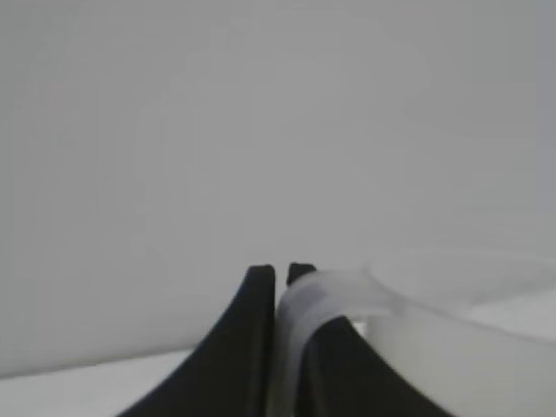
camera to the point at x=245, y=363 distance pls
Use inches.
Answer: 3.2 inches
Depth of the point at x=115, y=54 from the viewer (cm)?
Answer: 38.8 centimetres
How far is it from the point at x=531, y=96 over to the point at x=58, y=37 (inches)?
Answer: 14.4 inches
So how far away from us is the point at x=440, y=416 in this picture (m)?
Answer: 0.068 metres
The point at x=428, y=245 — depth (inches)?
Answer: 18.2 inches
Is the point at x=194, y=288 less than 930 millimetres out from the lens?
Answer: Yes
